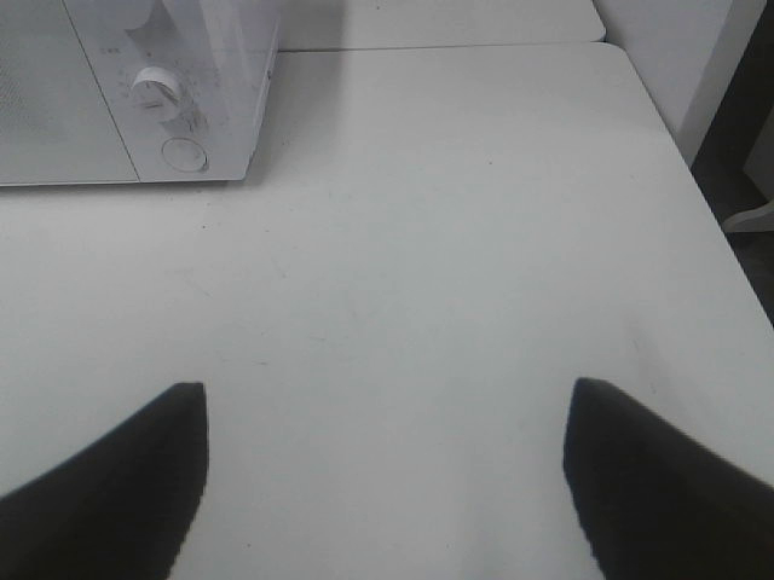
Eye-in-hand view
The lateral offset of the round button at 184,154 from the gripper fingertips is 16.1 centimetres left.
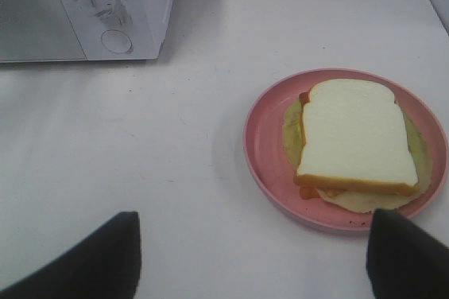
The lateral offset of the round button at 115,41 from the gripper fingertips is 16.4 centimetres left.
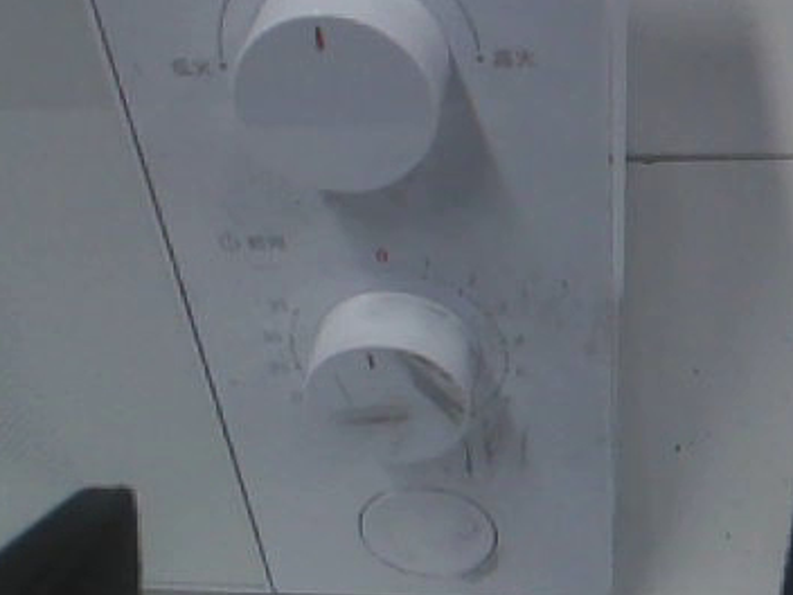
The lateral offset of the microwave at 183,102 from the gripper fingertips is 5.1 centimetres left.
